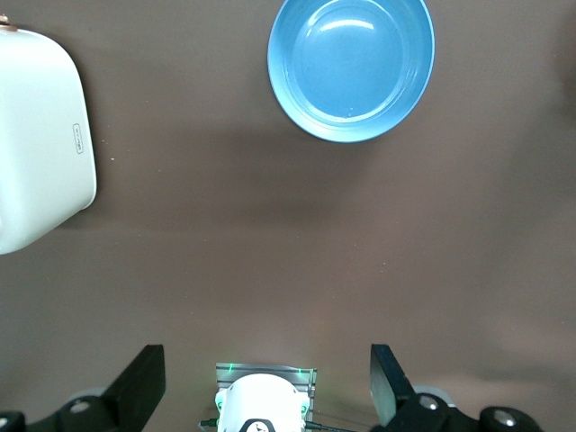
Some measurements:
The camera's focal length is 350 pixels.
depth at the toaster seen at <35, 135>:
36 centimetres
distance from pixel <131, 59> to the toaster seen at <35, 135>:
15 centimetres
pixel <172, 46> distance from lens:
43 centimetres
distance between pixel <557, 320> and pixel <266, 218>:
55 centimetres
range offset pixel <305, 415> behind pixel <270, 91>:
26 centimetres
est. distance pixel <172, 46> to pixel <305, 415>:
70 centimetres
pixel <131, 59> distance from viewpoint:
44 centimetres
